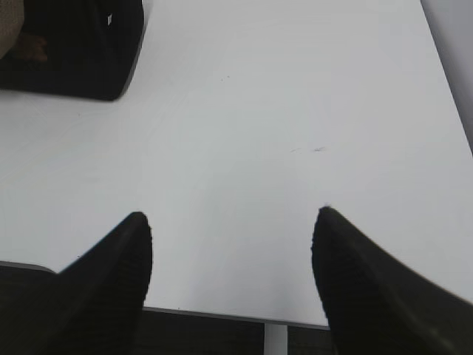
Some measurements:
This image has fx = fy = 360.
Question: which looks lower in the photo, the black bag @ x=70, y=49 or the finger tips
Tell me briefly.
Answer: The finger tips are lower in the photo.

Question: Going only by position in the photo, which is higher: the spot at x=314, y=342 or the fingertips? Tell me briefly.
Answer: In the photo, the fingertips appear higher than the spot at x=314, y=342.

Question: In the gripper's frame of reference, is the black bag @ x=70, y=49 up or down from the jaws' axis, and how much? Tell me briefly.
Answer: Move 1.0 inches up.

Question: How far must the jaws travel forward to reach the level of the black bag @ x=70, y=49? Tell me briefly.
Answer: 11.7 inches ahead.

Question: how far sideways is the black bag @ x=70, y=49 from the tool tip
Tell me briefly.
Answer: Roughly 6.4 inches to the left for the black bag @ x=70, y=49.

